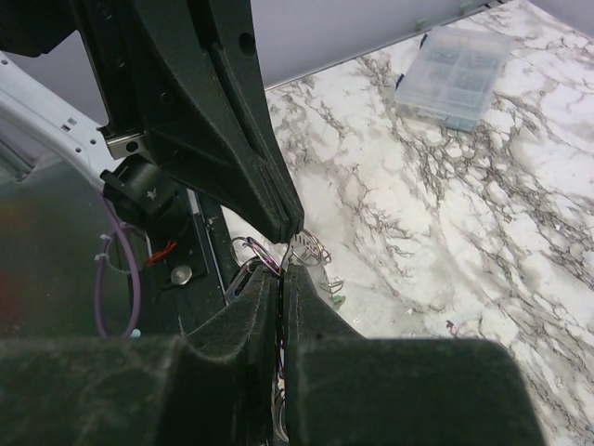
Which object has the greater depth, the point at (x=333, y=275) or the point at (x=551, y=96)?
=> The point at (x=551, y=96).
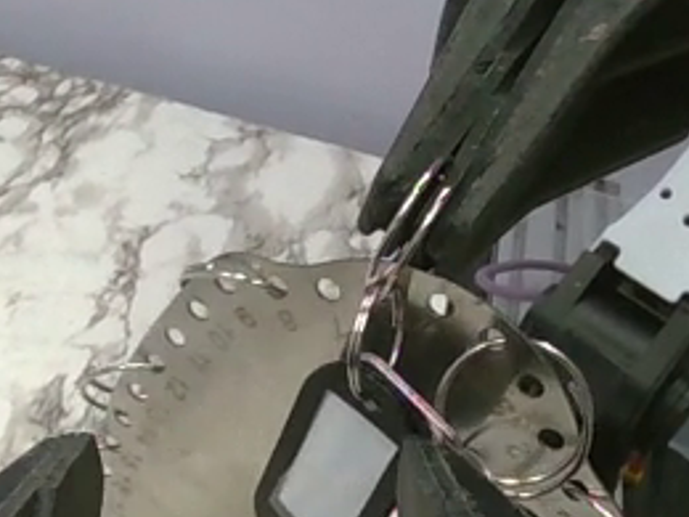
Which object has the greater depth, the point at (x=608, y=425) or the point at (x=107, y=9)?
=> The point at (x=107, y=9).
